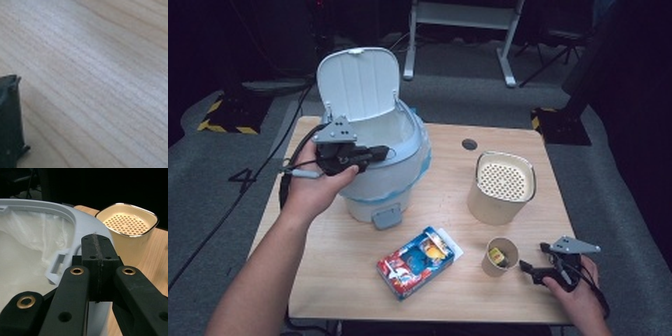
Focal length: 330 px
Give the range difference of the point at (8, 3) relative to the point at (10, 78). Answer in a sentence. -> With the point at (10, 78) set to zero depth, the point at (8, 3) sits at 42 mm.
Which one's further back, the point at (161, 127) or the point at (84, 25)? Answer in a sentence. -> Of the point at (161, 127) and the point at (84, 25), the more distant from the viewpoint is the point at (84, 25).
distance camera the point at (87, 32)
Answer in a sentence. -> In this image, the depth of the point at (87, 32) is roughly 123 mm.
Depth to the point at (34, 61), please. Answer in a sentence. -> The point at (34, 61) sits 119 mm from the camera.
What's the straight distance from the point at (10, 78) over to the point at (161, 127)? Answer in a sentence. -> The vector from the point at (10, 78) to the point at (161, 127) has a length of 48 mm.
